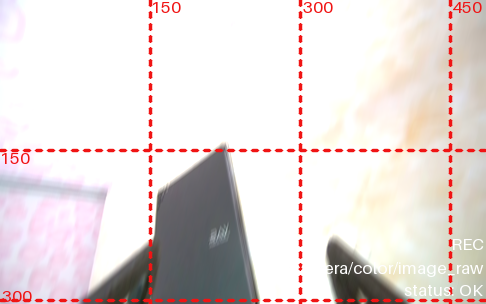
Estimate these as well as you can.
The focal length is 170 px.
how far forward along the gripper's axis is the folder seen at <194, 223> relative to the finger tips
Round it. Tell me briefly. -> 17 centimeters or so.
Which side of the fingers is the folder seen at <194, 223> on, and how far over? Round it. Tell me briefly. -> Just about 9 centimeters left.
